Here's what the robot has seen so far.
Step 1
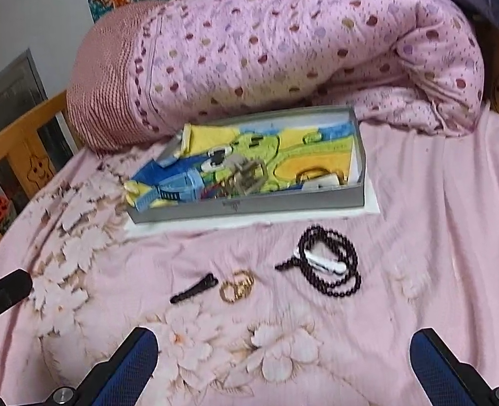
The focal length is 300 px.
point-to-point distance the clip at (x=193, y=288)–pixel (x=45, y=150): 68.3 centimeters
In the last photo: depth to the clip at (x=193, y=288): 31.8 centimeters
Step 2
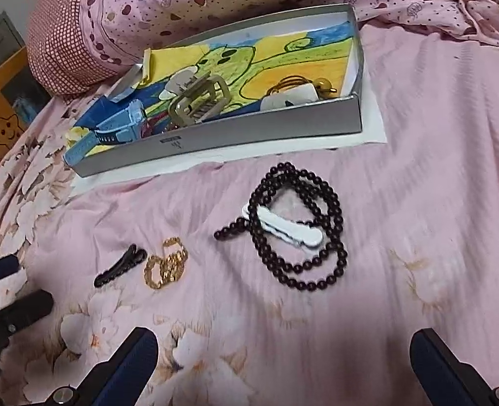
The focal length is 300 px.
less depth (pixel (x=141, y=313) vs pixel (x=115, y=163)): Pixel (x=141, y=313)
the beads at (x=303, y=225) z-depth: 18.4 centimeters
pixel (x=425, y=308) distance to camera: 12.4 centimeters
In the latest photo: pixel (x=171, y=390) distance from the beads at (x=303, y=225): 12.9 centimeters
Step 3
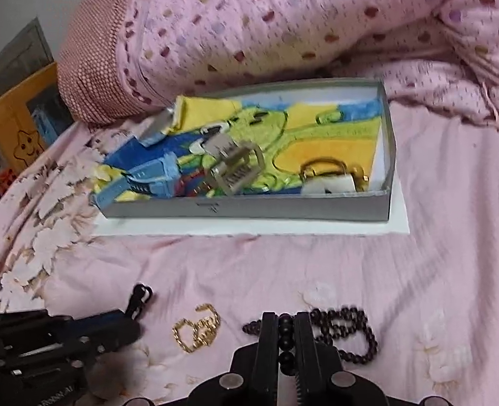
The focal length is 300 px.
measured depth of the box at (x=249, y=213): 28.1 centimeters
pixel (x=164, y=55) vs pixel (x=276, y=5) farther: Pixel (x=164, y=55)
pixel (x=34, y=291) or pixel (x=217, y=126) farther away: Pixel (x=217, y=126)
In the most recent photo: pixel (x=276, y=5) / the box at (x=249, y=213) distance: 28.8 centimeters
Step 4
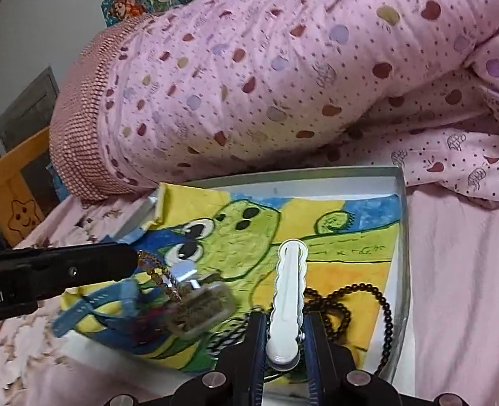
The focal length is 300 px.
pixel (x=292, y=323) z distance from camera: 11.5 centimeters
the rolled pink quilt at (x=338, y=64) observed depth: 24.7 centimeters
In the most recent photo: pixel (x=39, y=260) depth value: 10.4 centimeters
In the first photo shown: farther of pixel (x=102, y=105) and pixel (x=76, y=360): Pixel (x=102, y=105)
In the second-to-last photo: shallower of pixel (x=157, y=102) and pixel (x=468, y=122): Pixel (x=468, y=122)
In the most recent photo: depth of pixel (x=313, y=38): 25.2 centimeters
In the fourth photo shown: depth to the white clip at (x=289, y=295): 12.6 centimeters
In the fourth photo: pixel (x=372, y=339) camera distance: 18.2 centimeters
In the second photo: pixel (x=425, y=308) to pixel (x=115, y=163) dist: 32.2 centimeters
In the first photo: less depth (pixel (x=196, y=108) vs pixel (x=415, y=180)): Pixel (x=415, y=180)
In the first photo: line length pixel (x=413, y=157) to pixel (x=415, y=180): 6.4 centimeters
